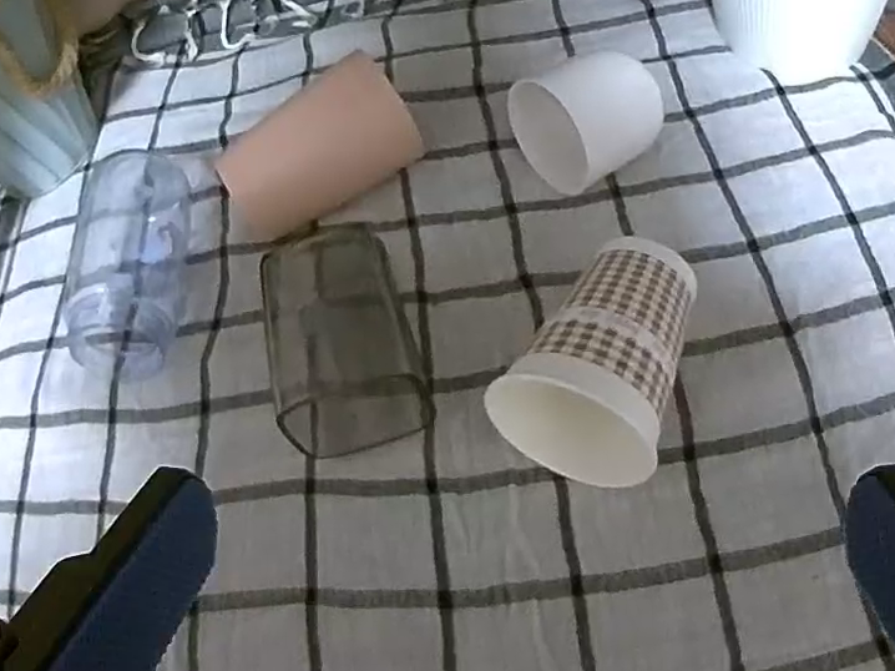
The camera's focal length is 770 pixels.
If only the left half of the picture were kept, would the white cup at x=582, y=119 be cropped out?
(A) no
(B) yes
(B) yes
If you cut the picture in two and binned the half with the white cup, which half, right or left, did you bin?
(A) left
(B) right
(B) right
